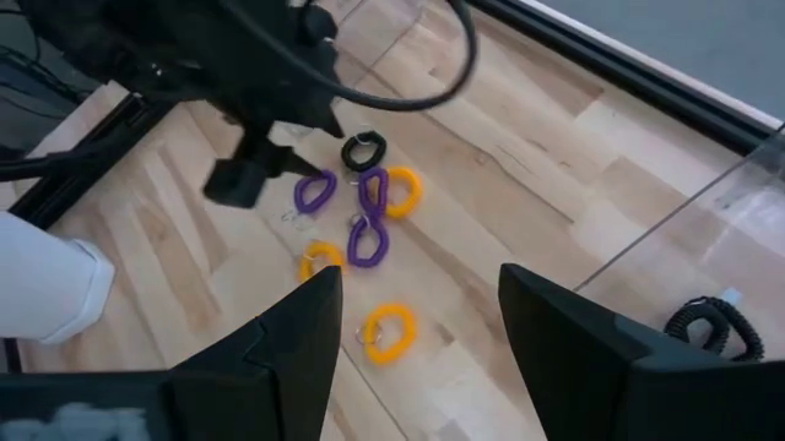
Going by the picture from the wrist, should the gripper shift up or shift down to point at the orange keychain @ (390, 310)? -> Down
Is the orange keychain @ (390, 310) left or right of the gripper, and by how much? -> Left by 1 centimeter
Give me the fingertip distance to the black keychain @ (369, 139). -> 35 centimeters
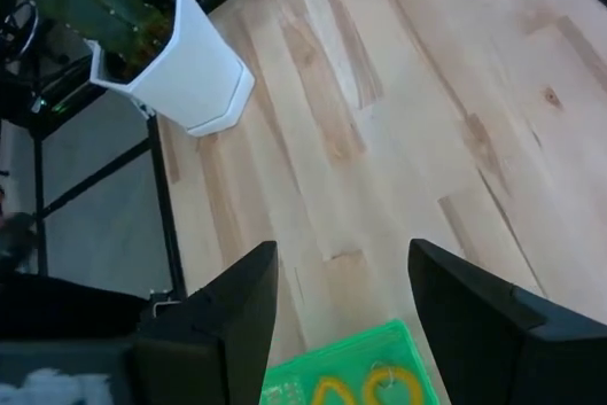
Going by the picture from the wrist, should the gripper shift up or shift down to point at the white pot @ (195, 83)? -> Up
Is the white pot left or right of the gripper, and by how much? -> Left by 14 centimeters
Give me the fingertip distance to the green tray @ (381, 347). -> 27 centimeters
